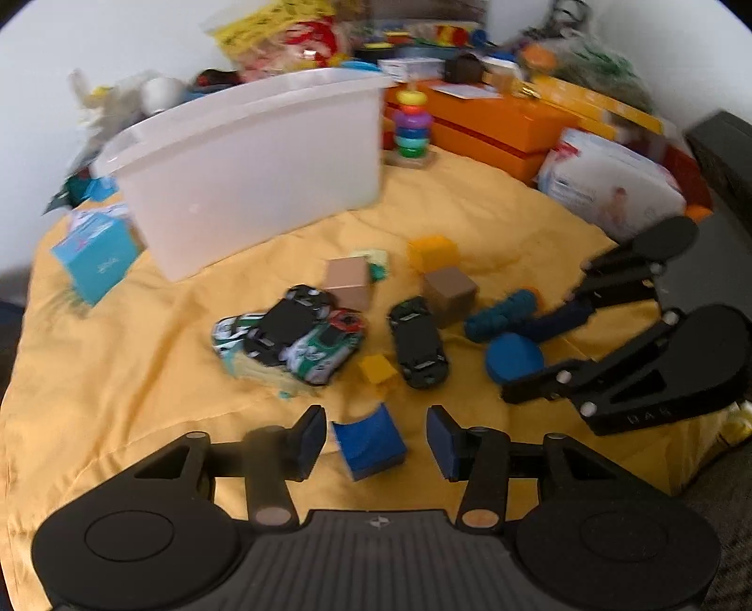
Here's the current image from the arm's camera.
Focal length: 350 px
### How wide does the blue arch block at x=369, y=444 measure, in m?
0.032

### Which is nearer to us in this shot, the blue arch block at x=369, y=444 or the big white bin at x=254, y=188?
blue arch block

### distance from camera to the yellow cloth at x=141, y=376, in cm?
20.6

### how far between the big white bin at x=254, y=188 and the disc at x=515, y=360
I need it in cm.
24.2

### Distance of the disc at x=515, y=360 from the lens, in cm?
19.7

